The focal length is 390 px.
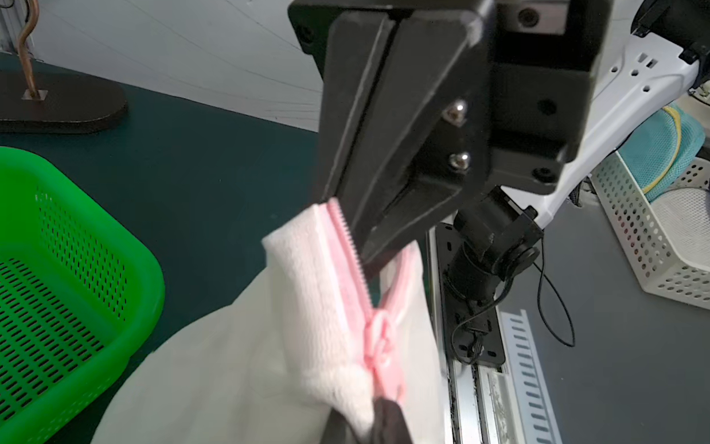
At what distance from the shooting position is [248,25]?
61.1 cm

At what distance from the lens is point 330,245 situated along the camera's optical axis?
9.8 centimetres

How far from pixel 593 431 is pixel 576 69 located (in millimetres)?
451

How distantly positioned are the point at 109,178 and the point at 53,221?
14.0 centimetres

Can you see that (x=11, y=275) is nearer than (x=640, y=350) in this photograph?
Yes

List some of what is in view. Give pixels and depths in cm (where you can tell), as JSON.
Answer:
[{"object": "pink zipper", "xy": [351, 253], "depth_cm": 10.1}, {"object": "slider", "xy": [380, 342]}]

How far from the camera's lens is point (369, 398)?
0.089m

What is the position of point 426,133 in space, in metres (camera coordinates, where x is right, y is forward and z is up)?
(0.020, 0.106, 0.023)

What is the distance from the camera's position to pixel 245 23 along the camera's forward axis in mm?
609

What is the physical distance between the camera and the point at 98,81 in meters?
0.603

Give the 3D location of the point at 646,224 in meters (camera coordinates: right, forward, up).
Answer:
(0.464, 0.598, -0.003)

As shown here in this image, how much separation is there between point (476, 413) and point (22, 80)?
0.730 metres

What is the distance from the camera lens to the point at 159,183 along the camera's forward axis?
1.667 ft

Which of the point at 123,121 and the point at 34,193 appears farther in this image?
the point at 123,121

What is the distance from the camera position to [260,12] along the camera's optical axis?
0.597 meters

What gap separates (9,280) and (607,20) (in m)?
0.496

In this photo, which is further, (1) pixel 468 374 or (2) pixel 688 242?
(2) pixel 688 242

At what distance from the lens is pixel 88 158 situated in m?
0.511
